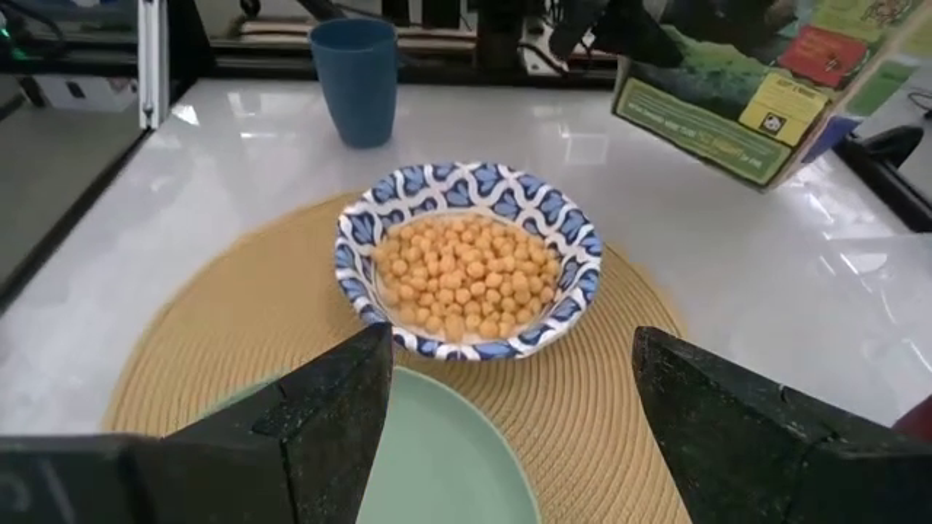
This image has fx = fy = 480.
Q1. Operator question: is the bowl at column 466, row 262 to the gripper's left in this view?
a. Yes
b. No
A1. a. Yes

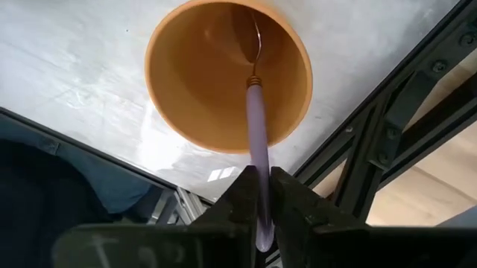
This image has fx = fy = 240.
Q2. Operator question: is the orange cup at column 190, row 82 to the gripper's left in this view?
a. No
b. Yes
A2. b. Yes

